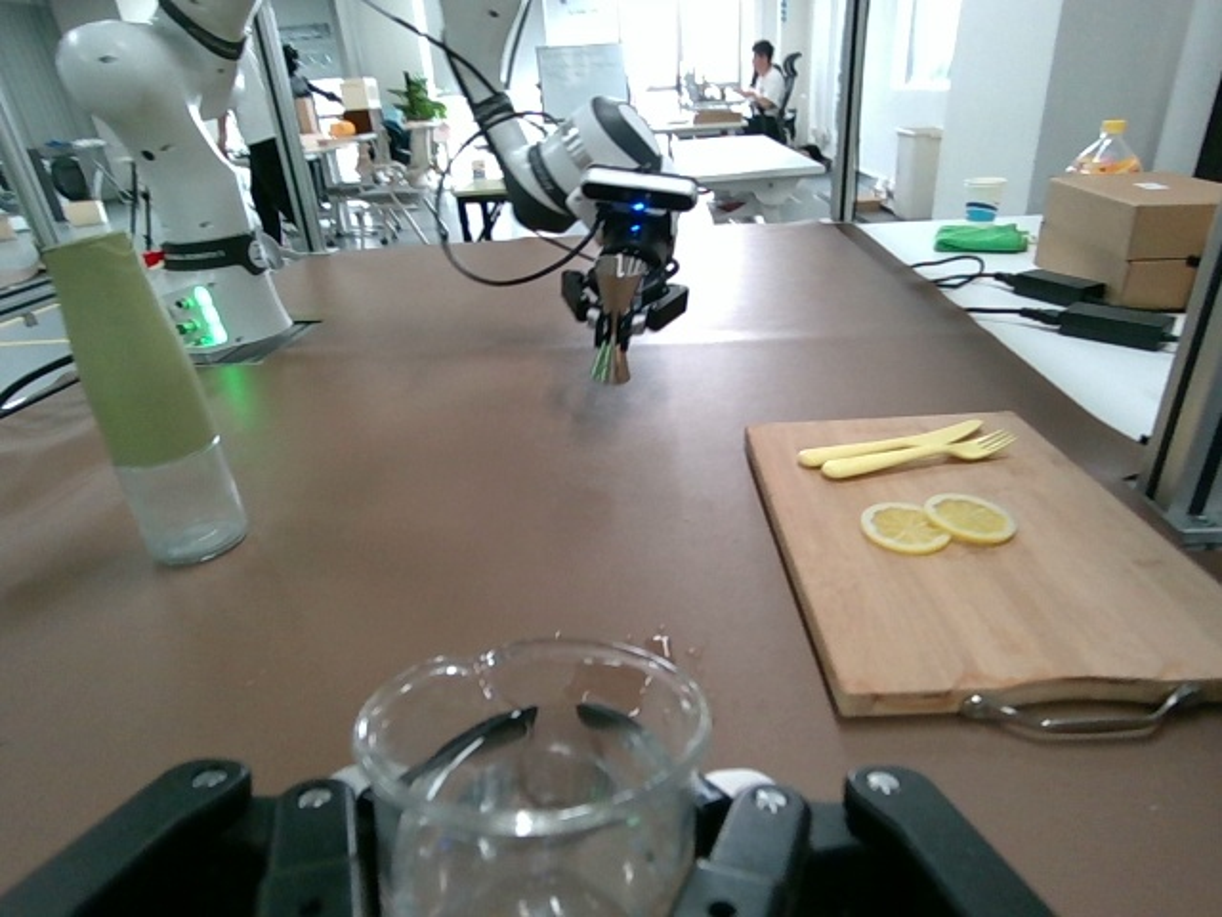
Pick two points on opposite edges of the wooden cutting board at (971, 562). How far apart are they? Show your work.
True size ~ 24.3 cm
Endpoints: (789, 571), (1178, 553)
Apparent size = sqrt((1178 - 789)**2 + (571 - 553)**2) = 389 px
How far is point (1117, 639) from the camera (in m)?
0.395
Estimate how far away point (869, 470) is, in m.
0.565
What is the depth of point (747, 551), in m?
0.521
